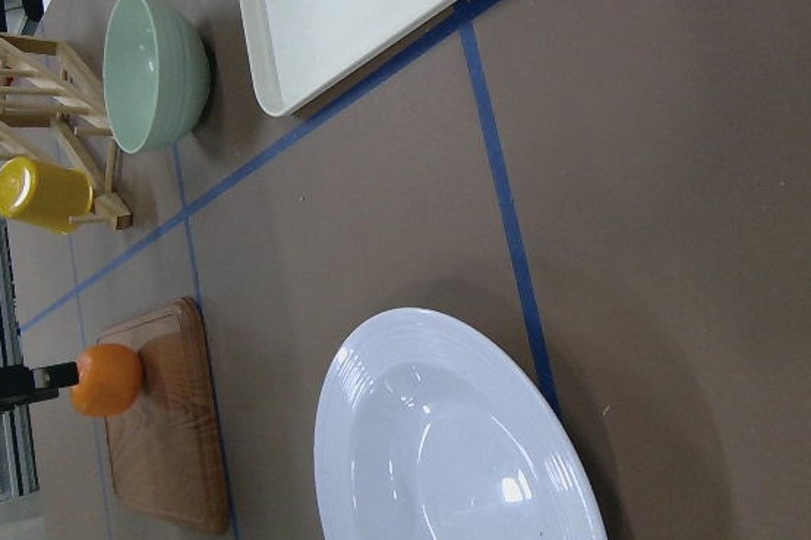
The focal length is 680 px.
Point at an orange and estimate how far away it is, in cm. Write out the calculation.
Location: (106, 391)
Edge pixels: (106, 344), (106, 414)
Size in the image = 414 - 344 = 70 px
Actual size ≈ 7.1 cm
Depth = focal length × actual size / size in the image = 680 × 7.1 / 70 = 69.0 cm
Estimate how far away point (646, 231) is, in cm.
28.9
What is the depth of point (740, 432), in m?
0.26
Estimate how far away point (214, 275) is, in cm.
60.0
